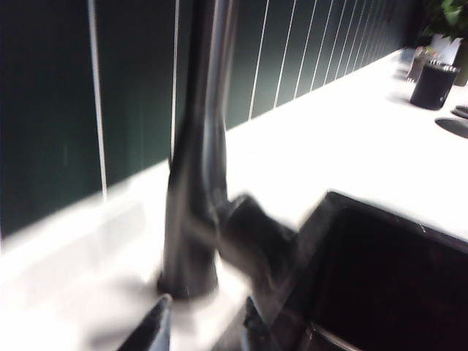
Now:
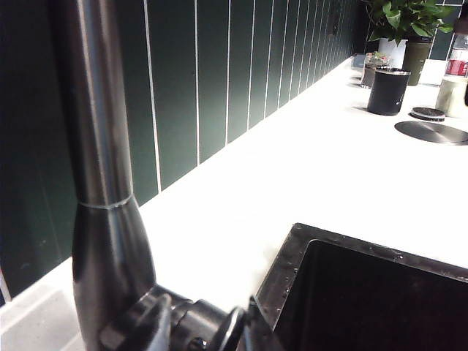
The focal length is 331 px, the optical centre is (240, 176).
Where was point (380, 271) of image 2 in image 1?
[403, 242]
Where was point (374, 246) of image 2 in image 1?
[402, 220]
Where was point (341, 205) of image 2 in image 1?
[373, 182]
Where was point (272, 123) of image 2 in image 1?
[316, 99]
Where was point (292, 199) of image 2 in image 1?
[328, 170]
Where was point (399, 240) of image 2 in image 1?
[425, 218]
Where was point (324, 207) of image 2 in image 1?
[357, 181]
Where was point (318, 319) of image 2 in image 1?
[336, 279]
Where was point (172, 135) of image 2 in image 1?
[232, 90]
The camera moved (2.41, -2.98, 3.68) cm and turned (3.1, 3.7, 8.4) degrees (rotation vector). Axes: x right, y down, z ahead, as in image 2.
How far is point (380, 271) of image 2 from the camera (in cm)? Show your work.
Match in image 1: (403, 242)
Lens distortion: small
With the camera's turn undone = (403, 242) rotated by (-3.1, -3.7, -8.4) degrees = (388, 236)
Shift in y = 236 - 271 = -35 px
Pixels from centre = 236 - 176 = 60 px
Depth = (focal length · move down - pixels from centre · move ahead) / shift = (331 · (-2.98) - 60 · 3.68) / (-35) = (-986.38 - 220.8) / (-35) = -1207.18 / (-35) = 34.5 cm
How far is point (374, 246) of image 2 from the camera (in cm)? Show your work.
Match in image 1: (402, 220)
Lens distortion: small
With the camera's turn undone = (402, 220) rotated by (-3.1, -3.7, -8.4) degrees = (383, 215)
Shift in y = 215 - 246 = -31 px
Pixels from centre = 215 - 176 = 39 px
Depth = (focal length · move down - pixels from centre · move ahead) / shift = (331 · (-2.98) - 39 · 3.68) / (-31) = (-986.38 - 143.52) / (-31) = -1129.9 / (-31) = 36.4 cm
